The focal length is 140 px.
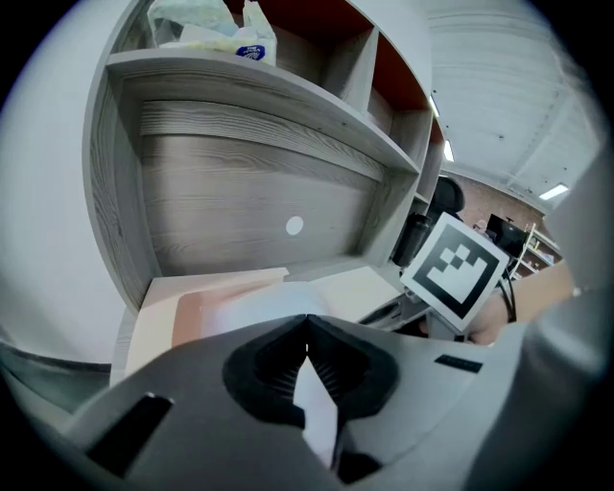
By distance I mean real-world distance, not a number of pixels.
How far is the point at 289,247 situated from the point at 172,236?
0.869ft

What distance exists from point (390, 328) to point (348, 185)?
37.6 centimetres

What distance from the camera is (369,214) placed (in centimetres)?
50.2

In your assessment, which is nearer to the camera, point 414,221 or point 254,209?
point 254,209

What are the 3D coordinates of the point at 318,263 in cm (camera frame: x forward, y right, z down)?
(44.4, 3.4, 5.7)

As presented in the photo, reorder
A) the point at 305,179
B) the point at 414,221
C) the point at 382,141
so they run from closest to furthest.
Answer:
the point at 382,141 → the point at 305,179 → the point at 414,221

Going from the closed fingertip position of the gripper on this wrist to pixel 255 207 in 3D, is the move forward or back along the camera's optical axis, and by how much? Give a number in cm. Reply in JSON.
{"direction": "forward", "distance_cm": 17.3}

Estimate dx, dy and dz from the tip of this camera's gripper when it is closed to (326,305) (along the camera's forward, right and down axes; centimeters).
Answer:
(17.8, 3.3, 7.3)

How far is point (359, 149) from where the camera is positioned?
31.1 centimetres

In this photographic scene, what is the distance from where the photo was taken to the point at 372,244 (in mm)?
508

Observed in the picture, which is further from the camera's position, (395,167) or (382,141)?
(395,167)

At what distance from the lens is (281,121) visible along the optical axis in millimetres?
210

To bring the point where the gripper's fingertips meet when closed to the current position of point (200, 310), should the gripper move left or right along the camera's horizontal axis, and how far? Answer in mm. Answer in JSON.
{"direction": "left", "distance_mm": 178}

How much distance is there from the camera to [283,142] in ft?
0.780

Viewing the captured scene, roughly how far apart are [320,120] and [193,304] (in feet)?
1.172

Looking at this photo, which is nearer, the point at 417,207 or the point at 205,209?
the point at 205,209

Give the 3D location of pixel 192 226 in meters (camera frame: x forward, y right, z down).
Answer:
(0.228, -0.214, -0.034)

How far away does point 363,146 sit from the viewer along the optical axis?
0.921ft

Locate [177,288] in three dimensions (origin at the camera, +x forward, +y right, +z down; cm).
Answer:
(16.9, -19.5, 6.5)

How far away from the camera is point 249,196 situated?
265 millimetres

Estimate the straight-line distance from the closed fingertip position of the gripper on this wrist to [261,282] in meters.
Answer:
0.167

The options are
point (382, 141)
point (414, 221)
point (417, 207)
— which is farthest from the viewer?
point (417, 207)

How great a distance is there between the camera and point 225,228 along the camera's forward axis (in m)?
0.267

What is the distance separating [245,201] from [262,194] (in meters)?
0.038

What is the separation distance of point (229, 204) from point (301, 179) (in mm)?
162

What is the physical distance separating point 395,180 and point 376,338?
19.55 inches

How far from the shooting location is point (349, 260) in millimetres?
499
